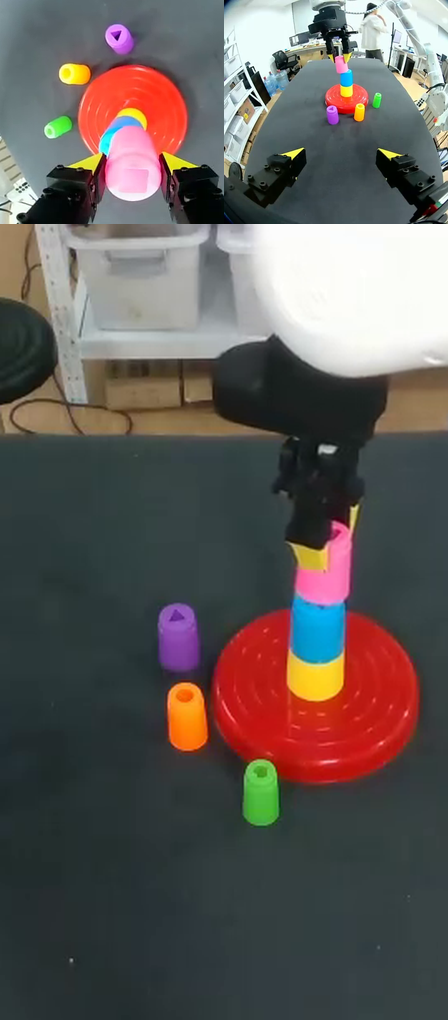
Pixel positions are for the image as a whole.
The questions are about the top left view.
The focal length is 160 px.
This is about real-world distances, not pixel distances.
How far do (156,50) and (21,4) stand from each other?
328mm

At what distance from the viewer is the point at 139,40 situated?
0.229 meters

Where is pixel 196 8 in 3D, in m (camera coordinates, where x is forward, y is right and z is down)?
(0.195, 0.130, -0.167)

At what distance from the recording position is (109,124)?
23.8 centimetres

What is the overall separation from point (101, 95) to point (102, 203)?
228 millimetres

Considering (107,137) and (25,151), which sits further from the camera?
(25,151)

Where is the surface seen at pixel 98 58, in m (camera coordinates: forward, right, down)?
(0.251, -0.024, -0.085)

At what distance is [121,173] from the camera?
0.082 metres

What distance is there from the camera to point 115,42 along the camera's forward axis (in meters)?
0.190

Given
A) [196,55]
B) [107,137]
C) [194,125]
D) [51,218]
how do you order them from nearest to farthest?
[51,218] < [107,137] < [196,55] < [194,125]

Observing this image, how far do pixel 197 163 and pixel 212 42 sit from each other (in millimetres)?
206

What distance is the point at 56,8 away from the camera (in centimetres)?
25.3

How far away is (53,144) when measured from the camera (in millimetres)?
303

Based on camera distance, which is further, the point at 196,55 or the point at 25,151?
the point at 25,151

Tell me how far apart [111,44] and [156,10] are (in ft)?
0.342

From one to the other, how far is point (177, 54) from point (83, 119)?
0.577 feet

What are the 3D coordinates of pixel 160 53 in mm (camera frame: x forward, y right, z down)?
(225, 73, -89)

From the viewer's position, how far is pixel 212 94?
21.6 centimetres

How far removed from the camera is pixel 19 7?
275mm

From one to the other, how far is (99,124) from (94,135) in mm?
21

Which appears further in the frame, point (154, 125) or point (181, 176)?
point (154, 125)

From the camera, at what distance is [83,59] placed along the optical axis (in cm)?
25.7

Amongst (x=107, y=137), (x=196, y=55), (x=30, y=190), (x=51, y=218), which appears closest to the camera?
(x=51, y=218)
